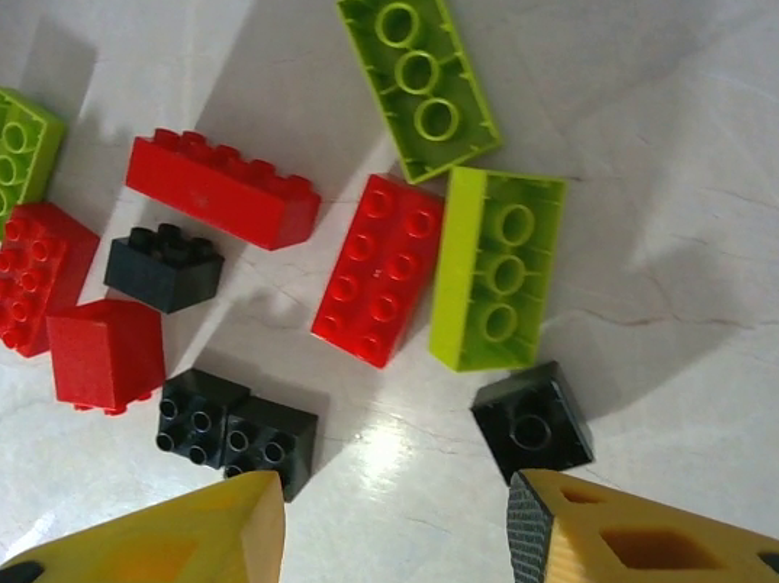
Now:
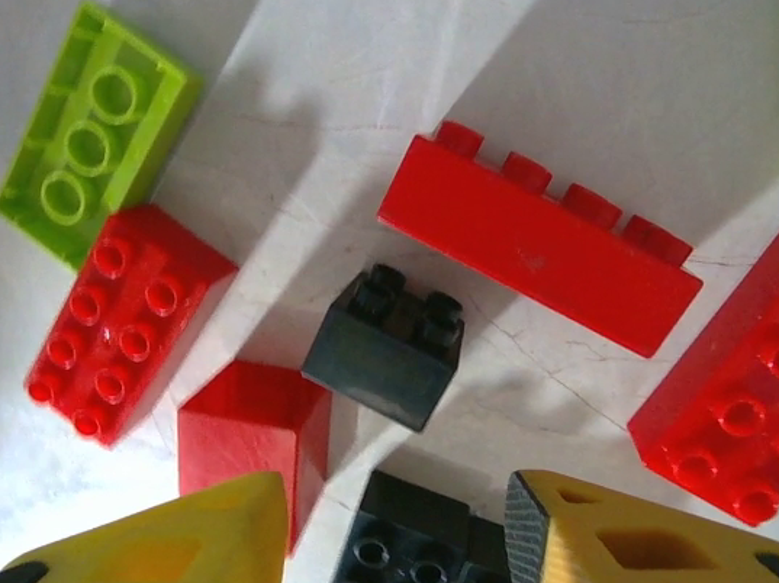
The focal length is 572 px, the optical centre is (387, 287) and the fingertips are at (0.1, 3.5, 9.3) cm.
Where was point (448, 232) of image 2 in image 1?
[159, 189]
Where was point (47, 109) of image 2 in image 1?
out of view
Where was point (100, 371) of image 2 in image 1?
[14, 304]
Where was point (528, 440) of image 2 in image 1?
[276, 336]
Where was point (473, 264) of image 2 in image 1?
[177, 207]
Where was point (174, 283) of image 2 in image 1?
[47, 242]
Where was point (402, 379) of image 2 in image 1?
[151, 280]
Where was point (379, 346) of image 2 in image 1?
[141, 263]
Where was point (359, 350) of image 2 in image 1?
[130, 266]
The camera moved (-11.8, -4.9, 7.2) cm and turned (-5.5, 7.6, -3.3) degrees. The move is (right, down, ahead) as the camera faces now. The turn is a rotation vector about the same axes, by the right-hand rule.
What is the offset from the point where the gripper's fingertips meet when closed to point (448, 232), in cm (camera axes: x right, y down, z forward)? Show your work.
Same point in image 1: (159, 189)
Lens distortion: small
With the camera's turn undone = (159, 189) rotated by (5.5, -7.6, 3.3) degrees = (67, 106)
Disparity in x = 67 − 448 = -381 px
Pixels from centre = 67 − 387 = -320 px
Depth = (focal length × move right − pixels from centre × move ahead) ÷ disparity = (572 × (-11.8) − (-320) × 7.2) ÷ (-381) = (-6749.6 − (-2304)) ÷ (-381) = -4445.6 ÷ (-381) = 11.7 cm
Right of the camera = (x − centre x) × depth ÷ focal length = (448 − 387) × 11.7 ÷ 572 = 1.2 cm
Down from the camera = (y − centre y) × depth ÷ focal length = (232 − 287) × 11.7 ÷ 572 = -1.1 cm
Offset = (right, down, depth) − fingertips = (1.2, -1.1, 11.7) − (0.1, 3.5, 9.3) = (1.1, -4.6, 2.4) cm
Is that point where the fingertips would close? no
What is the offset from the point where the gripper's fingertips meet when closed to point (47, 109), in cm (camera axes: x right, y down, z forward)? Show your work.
Same point in image 1: out of view, so can't triangulate
Depth ≈ 14.5 cm
Right of the camera = (x − centre x) × depth ÷ focal length = (47 − 387) × 14.5 ÷ 572 = -8.6 cm
Down from the camera = (y − centre y) × depth ÷ focal length = (109 − 287) × 14.5 ÷ 572 = -4.5 cm
Offset = (right, down, depth) − fingertips = (-8.6, -4.5, 14.5) − (0.1, 3.5, 9.3) = (-8.7, -8.0, 5.2) cm
Is that point where the fingertips would close? no
